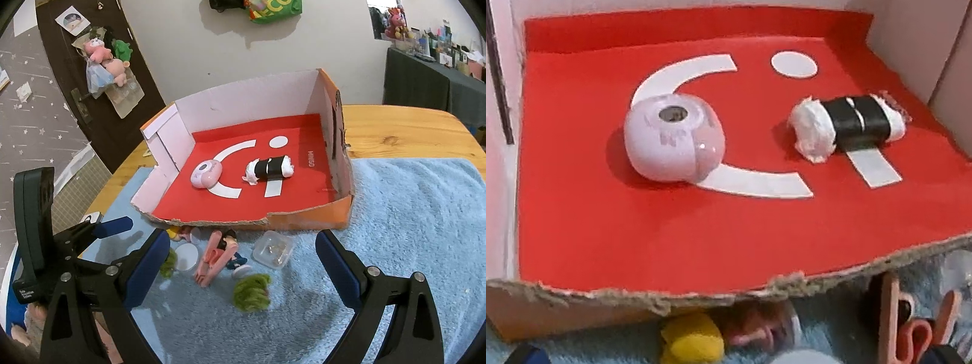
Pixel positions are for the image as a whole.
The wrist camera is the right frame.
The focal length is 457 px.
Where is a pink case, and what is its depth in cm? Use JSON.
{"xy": [673, 140], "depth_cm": 19.2}
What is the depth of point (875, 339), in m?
0.171
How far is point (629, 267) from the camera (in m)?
0.171
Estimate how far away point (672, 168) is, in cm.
19.4
